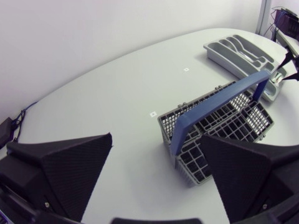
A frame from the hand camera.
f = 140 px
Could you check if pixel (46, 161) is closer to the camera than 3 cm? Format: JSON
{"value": false}
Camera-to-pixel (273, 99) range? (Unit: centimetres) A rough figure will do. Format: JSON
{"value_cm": 34}
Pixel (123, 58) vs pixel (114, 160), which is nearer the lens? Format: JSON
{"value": "pixel (114, 160)"}
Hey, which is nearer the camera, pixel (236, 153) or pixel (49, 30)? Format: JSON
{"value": "pixel (236, 153)"}
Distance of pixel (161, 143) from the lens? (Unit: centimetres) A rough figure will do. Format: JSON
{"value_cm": 36}
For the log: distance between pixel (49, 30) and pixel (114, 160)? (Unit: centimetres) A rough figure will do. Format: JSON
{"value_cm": 53}
